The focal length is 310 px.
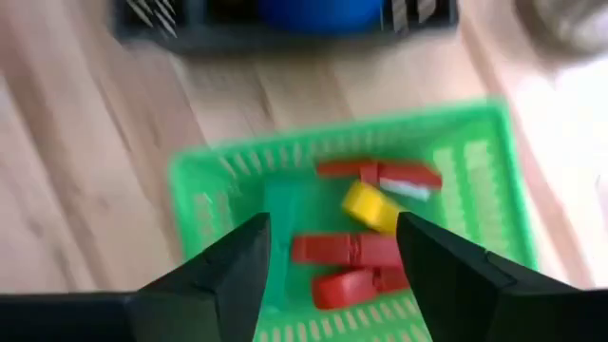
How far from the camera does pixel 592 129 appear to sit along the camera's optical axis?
21.3 cm

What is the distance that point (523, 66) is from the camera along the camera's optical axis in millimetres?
207

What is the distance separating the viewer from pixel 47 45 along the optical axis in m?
0.175

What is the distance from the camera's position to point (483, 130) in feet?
0.493

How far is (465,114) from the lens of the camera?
0.464ft

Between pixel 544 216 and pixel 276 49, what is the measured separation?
0.694ft

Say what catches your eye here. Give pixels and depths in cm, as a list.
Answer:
- yellow stapler (370, 206): 17.1 cm

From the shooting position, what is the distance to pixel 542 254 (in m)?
0.206

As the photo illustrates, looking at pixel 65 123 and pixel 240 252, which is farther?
pixel 65 123

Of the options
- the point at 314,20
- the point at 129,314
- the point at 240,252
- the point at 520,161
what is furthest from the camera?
the point at 520,161

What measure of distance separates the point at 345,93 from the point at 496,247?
12.2 centimetres

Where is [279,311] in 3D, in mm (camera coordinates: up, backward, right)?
(-81, -177, -18)

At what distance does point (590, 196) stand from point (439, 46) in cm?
15.0

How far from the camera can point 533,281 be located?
0.060 meters

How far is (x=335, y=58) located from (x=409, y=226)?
13.3 cm

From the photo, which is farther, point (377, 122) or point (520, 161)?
point (520, 161)

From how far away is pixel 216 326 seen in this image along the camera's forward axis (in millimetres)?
59

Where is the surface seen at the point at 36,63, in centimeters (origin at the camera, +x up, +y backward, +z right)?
(6.1, -17.4, -15.7)
